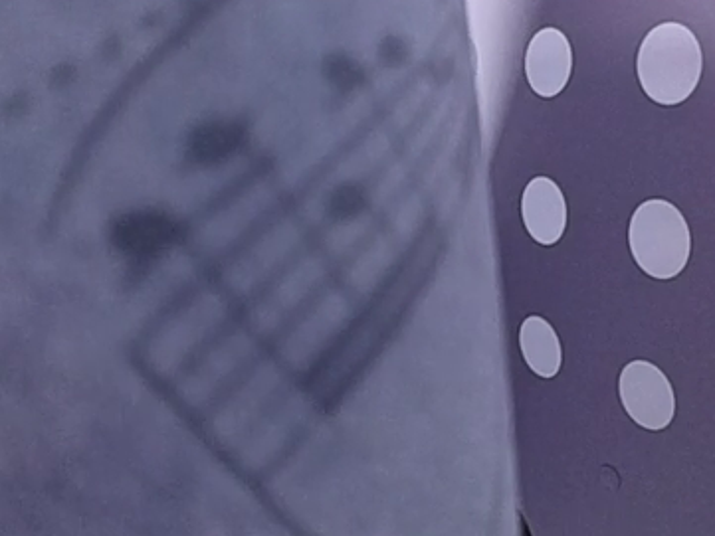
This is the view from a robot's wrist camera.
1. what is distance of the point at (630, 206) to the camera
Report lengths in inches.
6.4
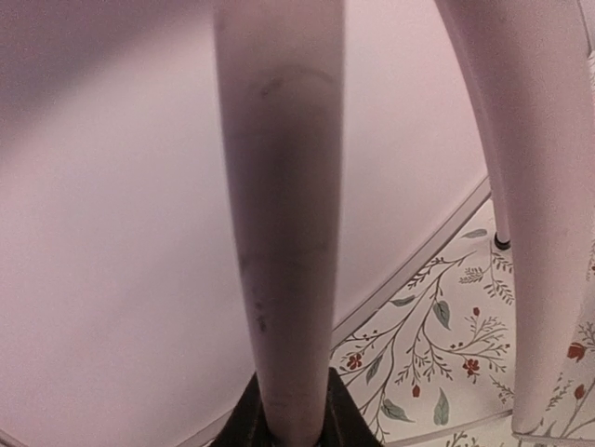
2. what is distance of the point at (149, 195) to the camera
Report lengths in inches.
9.0
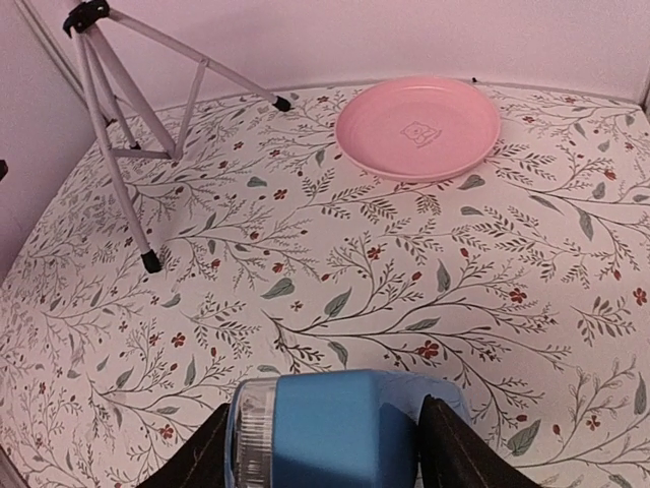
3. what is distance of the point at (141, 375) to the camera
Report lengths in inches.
12.3
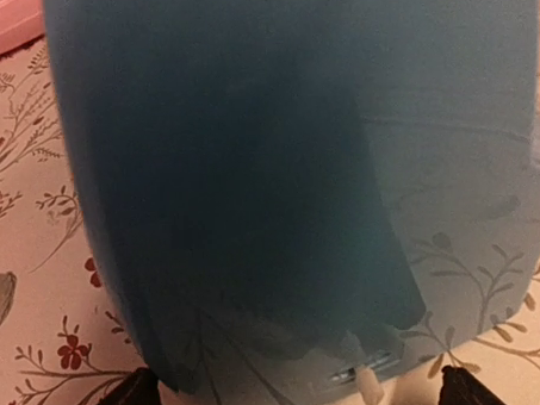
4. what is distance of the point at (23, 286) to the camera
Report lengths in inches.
5.7
